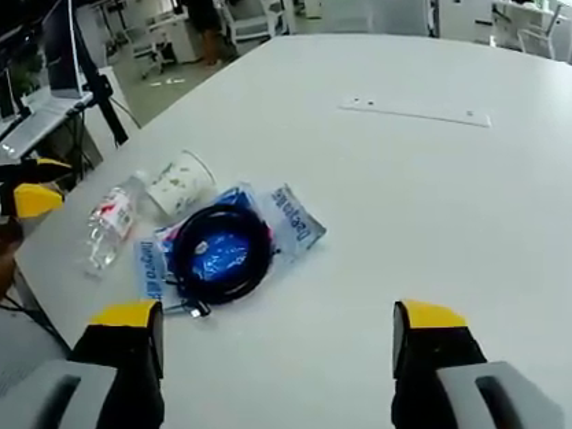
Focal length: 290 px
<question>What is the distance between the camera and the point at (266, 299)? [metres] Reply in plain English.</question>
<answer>Seen from the camera, the point at (266, 299) lies at a depth of 0.285m.</answer>
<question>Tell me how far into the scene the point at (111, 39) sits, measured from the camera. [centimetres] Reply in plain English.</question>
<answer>The camera is separated from the point at (111, 39) by 377.2cm.</answer>
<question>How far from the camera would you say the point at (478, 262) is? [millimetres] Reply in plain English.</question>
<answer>The point at (478, 262) sits 260mm from the camera.</answer>
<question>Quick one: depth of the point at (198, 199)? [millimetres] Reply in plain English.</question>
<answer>Along the camera's viewing axis, the point at (198, 199) is 382mm out.</answer>
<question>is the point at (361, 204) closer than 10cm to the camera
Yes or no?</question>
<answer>no</answer>
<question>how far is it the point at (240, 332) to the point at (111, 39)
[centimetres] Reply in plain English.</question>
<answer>The point at (240, 332) and the point at (111, 39) are 564.3cm apart.</answer>
